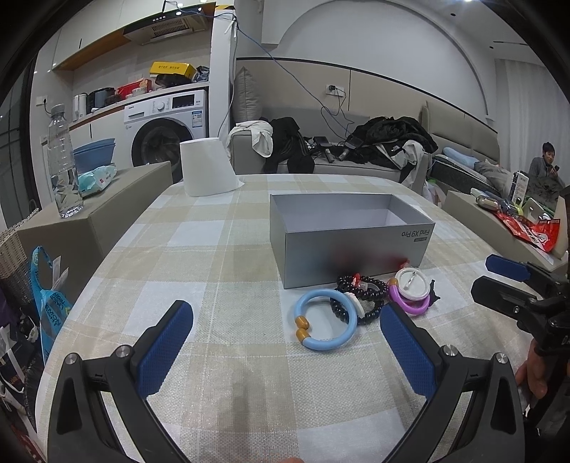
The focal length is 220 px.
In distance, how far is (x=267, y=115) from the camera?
1.554 m

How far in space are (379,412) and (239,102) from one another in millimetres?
1583

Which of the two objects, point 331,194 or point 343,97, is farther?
point 343,97

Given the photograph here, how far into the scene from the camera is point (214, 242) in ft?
0.937

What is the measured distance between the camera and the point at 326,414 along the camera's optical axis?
0.110 meters

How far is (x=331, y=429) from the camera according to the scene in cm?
9.9

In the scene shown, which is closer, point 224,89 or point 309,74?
point 224,89

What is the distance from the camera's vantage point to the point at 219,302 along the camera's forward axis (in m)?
0.195

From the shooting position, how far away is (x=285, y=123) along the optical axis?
1.320 m

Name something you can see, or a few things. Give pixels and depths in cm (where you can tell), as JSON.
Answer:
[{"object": "arched white wall", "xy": [392, 53]}, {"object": "grey box", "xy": [342, 246], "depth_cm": 20.8}]

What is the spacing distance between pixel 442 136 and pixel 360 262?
2.503 meters

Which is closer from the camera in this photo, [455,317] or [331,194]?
[455,317]

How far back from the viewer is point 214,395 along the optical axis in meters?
0.118

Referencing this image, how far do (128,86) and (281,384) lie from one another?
7.076ft

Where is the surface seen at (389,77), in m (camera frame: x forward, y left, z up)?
(1.509, -1.027, 1.626)

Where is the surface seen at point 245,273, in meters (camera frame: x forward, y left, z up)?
(0.234, 0.042, -0.033)

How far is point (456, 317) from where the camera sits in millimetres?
171

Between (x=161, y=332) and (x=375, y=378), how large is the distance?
0.145m
